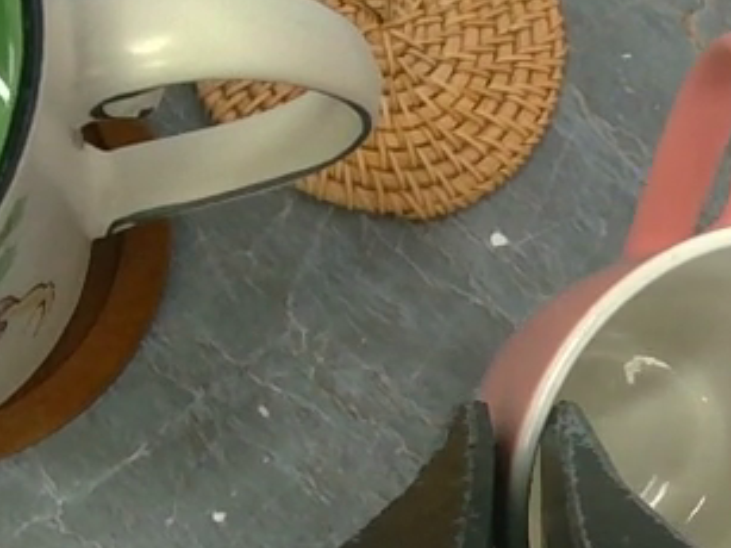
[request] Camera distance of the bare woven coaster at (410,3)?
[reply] 26.7 centimeters
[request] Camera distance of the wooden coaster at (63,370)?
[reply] 23.6 centimeters
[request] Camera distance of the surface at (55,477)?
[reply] 23.9 centimeters
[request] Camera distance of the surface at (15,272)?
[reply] 15.1 centimeters
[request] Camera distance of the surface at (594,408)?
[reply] 18.5 centimeters
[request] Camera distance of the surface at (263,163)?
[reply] 21.3 centimeters
